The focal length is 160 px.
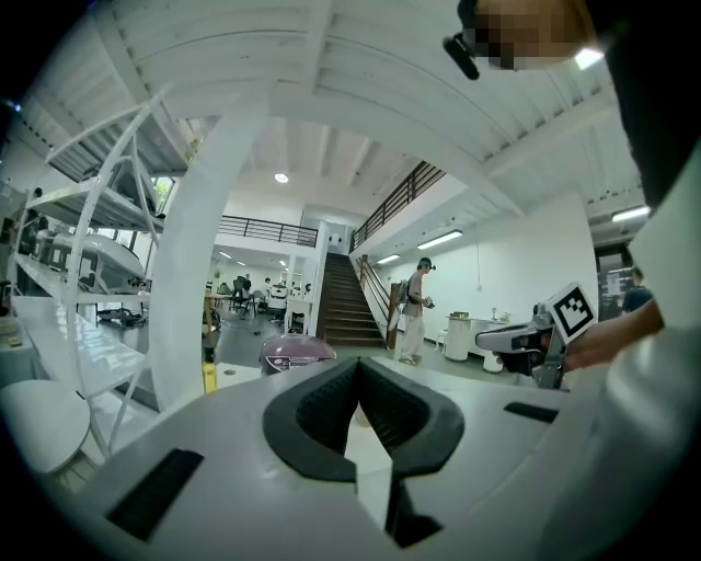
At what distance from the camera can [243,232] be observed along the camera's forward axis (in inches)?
228.42

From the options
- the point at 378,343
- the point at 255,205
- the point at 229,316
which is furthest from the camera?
the point at 255,205

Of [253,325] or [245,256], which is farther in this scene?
[245,256]

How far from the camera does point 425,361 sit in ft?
7.845

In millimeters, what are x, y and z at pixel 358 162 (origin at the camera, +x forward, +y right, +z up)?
(5761, 156, 4564)

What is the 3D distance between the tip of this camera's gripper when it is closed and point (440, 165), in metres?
2.038

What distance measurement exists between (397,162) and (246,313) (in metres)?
7.583

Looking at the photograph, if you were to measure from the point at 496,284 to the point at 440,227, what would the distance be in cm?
161.5

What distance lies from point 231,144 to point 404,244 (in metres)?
4.371

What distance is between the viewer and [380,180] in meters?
6.715

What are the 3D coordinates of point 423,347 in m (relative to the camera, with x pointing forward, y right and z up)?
(3.137, 1.428, -1.470)

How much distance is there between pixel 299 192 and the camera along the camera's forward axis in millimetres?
6766

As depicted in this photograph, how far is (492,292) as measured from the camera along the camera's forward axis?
7.666 ft

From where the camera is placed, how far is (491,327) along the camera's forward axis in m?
1.940

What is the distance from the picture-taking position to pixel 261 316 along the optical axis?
4.593 m

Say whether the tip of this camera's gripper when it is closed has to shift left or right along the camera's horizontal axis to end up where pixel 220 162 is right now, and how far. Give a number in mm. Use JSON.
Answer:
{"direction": "left", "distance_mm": 808}

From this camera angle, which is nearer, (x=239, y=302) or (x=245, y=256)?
(x=239, y=302)

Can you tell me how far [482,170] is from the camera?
142.8 cm

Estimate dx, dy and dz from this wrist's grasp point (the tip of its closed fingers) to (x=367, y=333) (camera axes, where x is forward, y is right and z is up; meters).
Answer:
(3.155, 0.253, -1.098)

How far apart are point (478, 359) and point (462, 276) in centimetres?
162.2

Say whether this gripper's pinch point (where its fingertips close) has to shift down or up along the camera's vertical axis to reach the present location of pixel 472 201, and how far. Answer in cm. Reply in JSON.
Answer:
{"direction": "up", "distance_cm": 127.6}

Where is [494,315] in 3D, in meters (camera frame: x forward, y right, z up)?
(2.158, 2.257, -0.607)

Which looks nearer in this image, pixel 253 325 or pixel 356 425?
pixel 356 425

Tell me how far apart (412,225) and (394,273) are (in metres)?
2.797

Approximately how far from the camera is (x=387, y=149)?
16.476 ft

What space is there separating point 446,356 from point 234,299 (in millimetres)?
5829

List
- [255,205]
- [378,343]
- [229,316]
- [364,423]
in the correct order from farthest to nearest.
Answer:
[255,205] → [229,316] → [378,343] → [364,423]
